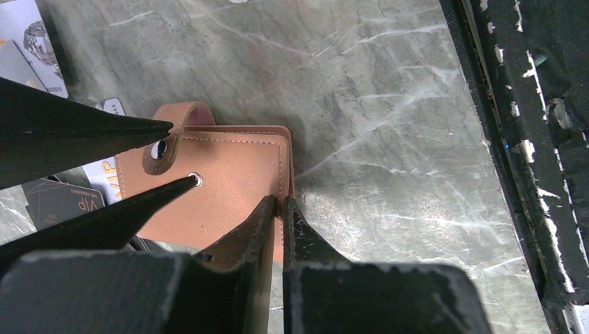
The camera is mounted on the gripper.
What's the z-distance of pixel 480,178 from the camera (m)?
It's roughly 0.130 meters from the lens.
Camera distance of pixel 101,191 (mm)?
Roughly 210 millimeters.
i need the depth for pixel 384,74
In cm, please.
Depth: 12.7 centimeters.
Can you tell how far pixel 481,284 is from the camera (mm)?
Estimated at 148 millimeters.
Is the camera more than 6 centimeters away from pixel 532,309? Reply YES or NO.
YES.
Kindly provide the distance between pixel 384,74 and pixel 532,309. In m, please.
Roughly 0.135 meters.
